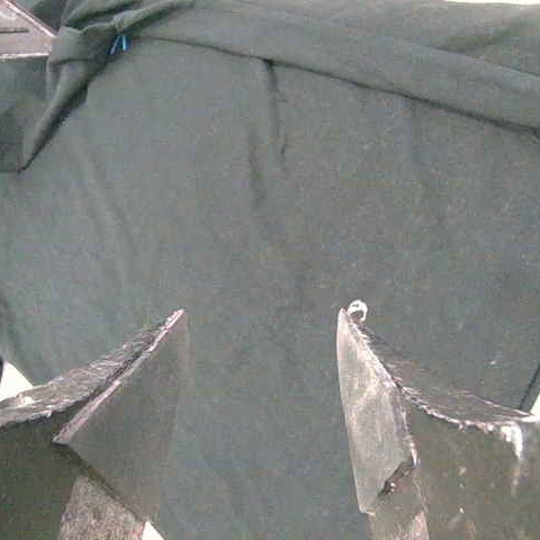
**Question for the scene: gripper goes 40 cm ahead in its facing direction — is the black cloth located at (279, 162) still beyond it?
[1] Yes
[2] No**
[2]

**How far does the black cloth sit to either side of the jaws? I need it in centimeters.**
right: 0.6 cm

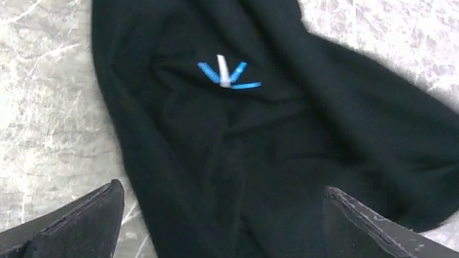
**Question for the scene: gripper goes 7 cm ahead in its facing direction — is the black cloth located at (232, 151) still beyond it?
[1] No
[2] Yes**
[2]

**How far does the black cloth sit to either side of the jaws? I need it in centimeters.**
right: 0.1 cm

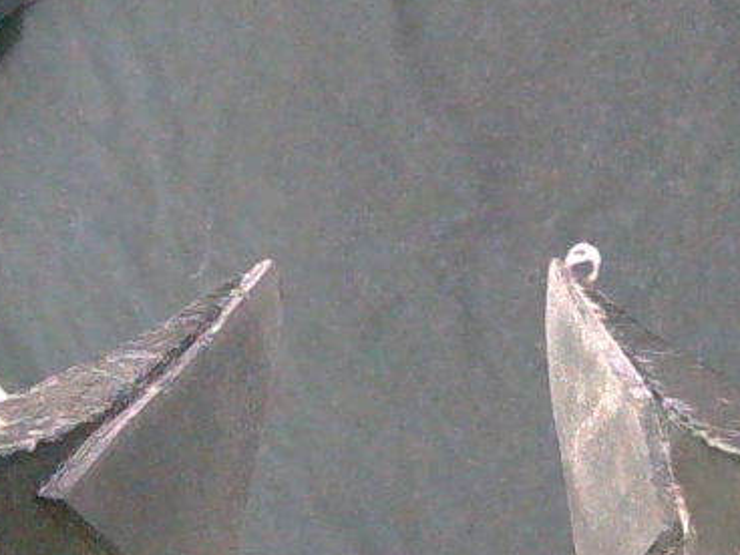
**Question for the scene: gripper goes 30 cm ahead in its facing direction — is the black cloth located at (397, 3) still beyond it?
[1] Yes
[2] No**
[2]

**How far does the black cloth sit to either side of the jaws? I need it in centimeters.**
left: 1.3 cm

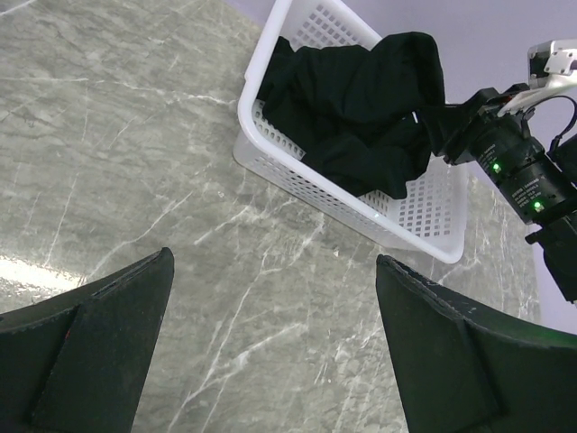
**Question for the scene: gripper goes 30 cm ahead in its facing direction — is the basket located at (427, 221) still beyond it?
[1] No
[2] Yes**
[1]

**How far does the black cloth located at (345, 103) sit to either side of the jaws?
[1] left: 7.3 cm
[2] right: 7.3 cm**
[2]

